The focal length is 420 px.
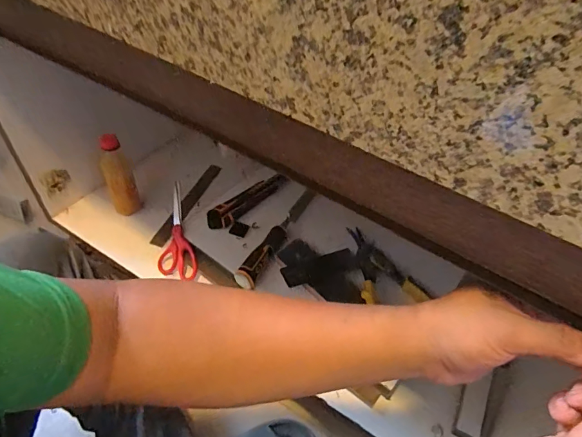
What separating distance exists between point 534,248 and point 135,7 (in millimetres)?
321

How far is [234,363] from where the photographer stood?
30.7 cm

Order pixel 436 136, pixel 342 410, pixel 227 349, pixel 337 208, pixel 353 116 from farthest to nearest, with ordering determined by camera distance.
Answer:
pixel 337 208, pixel 342 410, pixel 227 349, pixel 353 116, pixel 436 136

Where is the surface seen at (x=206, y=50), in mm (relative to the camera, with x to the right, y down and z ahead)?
(-56, -112, 284)

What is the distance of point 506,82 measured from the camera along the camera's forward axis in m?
0.19

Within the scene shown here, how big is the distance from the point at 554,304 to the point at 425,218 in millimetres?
105

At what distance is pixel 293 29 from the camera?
0.23 metres

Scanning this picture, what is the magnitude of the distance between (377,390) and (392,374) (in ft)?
1.11

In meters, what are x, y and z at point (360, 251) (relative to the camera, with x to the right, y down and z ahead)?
(0.129, 0.060, 0.775)

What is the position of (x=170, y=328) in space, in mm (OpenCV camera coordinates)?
(-87, 79, 309)

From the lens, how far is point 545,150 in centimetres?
19.3

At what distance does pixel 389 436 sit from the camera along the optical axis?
607 mm

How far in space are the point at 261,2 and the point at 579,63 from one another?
0.16 meters

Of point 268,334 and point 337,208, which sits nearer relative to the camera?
point 268,334

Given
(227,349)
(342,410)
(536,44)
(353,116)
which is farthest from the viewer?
(342,410)

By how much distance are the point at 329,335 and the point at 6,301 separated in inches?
8.11

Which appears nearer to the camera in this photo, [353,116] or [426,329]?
[353,116]

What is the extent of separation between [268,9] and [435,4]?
0.10m

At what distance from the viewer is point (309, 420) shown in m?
0.76

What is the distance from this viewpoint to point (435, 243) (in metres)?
0.32

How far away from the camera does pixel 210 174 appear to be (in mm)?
990

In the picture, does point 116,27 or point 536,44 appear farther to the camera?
point 116,27

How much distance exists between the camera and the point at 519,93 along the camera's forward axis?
7.28 inches
